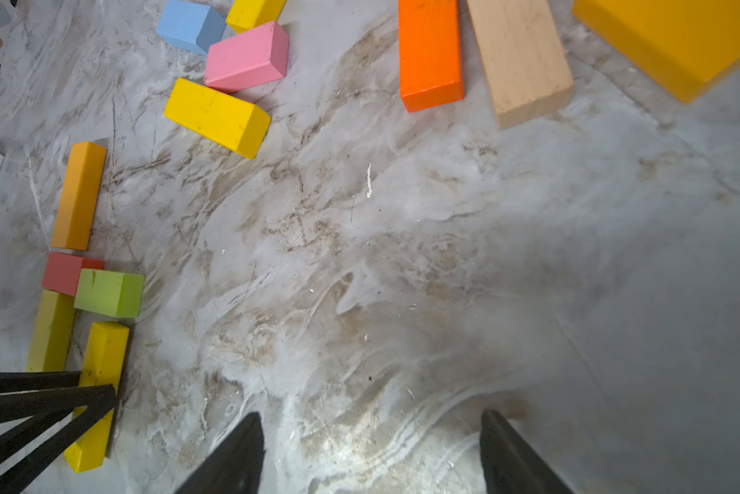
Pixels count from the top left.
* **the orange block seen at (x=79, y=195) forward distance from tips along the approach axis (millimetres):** 195
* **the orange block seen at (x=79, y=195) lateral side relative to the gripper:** left
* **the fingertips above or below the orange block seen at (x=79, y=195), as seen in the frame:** below
